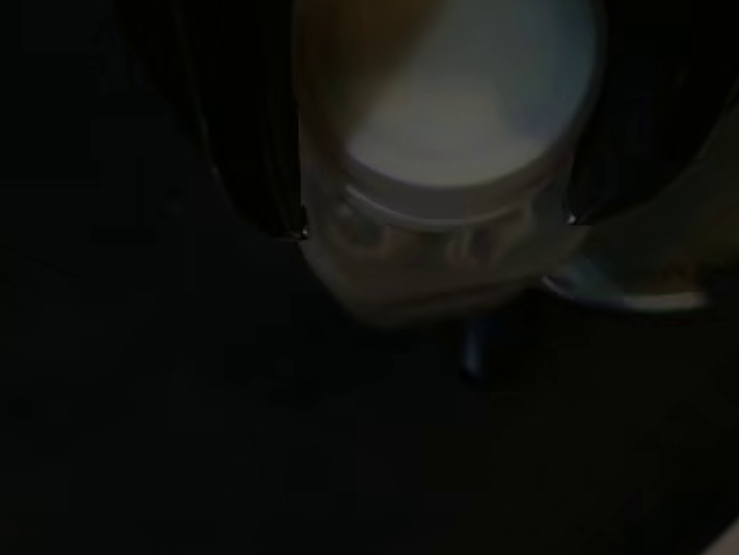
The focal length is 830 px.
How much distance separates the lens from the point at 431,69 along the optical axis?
0.10 meters

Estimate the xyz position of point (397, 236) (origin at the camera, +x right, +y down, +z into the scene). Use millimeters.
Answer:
(4, -5, 113)

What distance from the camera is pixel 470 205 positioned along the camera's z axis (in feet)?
0.33

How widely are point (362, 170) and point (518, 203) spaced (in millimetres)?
19

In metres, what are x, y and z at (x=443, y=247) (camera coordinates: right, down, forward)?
(0.010, -0.004, 0.109)

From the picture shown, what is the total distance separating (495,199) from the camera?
3.95 inches

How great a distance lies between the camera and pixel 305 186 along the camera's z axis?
0.344 feet

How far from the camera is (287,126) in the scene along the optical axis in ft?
0.30

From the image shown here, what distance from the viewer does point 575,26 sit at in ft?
0.32

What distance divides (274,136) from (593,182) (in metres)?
0.04

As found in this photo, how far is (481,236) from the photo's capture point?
4.24 inches

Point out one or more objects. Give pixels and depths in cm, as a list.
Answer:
- white-capped bottle [449, 57]: 10.0 cm

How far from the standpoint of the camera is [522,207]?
0.340 ft
